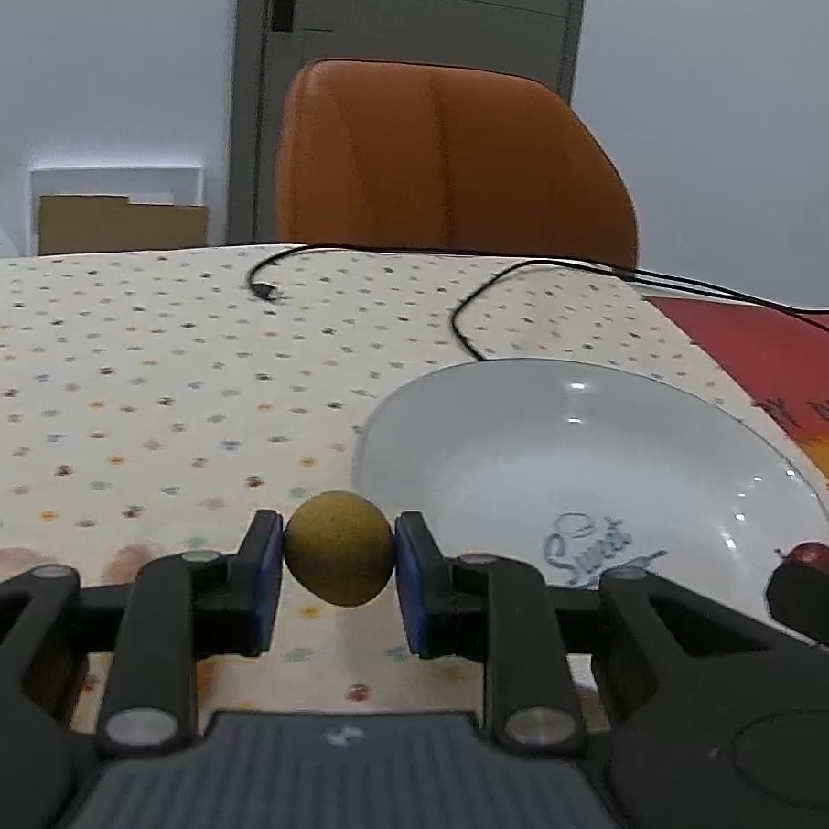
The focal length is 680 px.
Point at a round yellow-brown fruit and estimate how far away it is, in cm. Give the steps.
Location: (339, 547)
Endpoints: (311, 592), (371, 502)
Size in pixels = sqrt((371 - 311)**2 + (592 - 502)**2) = 108 px
Physical size ~ 2.2 cm
Distance from the camera = focal length * physical size / size in pixels = 680 * 2.2 / 108 = 13.9 cm
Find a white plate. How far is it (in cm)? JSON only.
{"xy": [586, 460], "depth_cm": 30.9}
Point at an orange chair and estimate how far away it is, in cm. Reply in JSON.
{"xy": [441, 158], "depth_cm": 72.3}
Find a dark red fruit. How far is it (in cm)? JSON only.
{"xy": [807, 554], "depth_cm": 15.7}
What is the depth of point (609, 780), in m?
0.050
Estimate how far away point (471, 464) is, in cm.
29.6
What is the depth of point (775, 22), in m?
0.872
